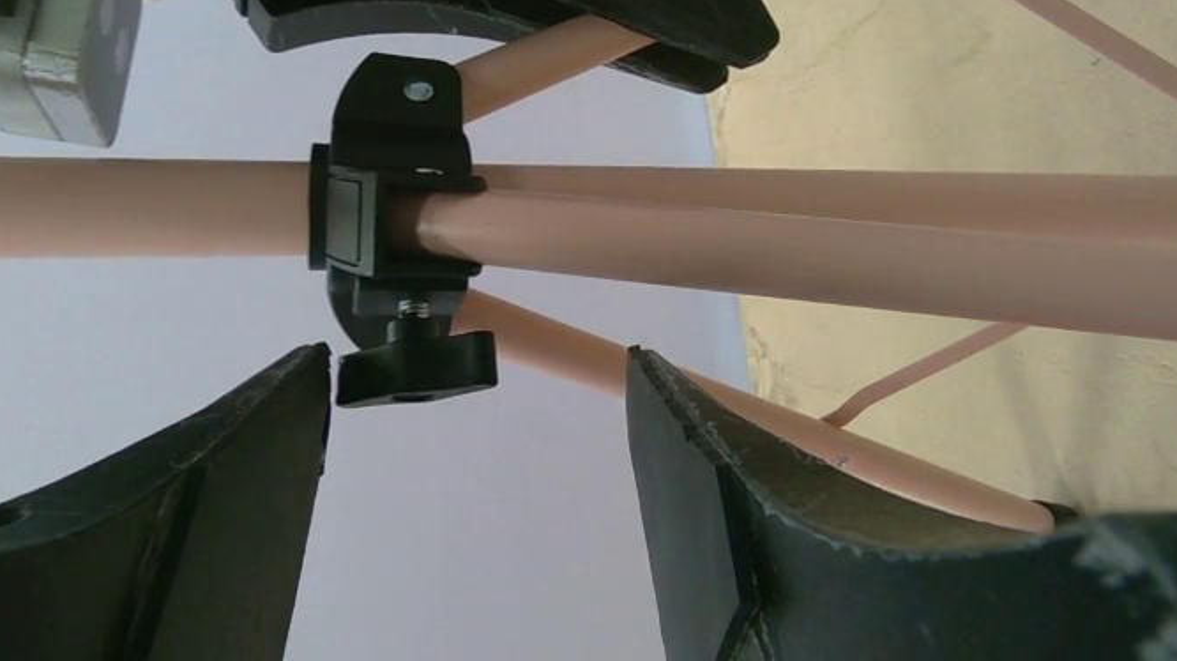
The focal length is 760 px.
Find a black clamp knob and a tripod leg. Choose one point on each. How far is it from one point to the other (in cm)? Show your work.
Black clamp knob: at (393, 156), depth ≈ 13.1 cm
Tripod leg: at (1107, 288), depth ≈ 10.6 cm
Gap across the image ≈ 10.7 cm
Depth gap = 13.1 - 10.6 = 2.5 cm
Distance = √(gap across the image² + depth gap²) = √(10.7² + 2.5²) = 11.0 cm
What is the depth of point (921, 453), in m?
0.397
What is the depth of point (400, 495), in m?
0.538
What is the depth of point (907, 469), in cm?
25.9
